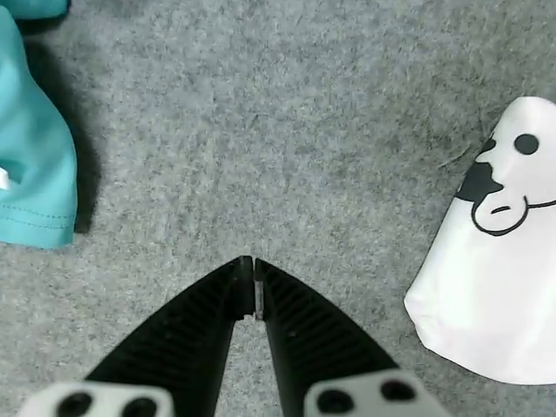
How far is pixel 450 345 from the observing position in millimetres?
247

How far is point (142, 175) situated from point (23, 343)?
139 mm

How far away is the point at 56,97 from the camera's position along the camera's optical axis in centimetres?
21.5

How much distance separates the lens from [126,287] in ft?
0.792

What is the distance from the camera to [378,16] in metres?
0.204

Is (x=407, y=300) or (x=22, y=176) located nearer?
(x=22, y=176)

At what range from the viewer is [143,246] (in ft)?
0.769

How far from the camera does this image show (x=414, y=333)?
24.7 cm

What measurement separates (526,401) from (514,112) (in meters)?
0.189

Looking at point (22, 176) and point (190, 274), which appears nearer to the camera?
point (22, 176)

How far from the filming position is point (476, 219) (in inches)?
8.92

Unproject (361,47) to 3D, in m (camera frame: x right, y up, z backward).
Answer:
(0.050, 0.082, -0.208)

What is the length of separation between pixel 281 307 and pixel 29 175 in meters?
0.155

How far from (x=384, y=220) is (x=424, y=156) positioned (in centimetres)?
4.2

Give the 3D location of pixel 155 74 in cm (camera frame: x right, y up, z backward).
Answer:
(-5.9, 6.9, -21.1)

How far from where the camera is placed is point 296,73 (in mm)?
211
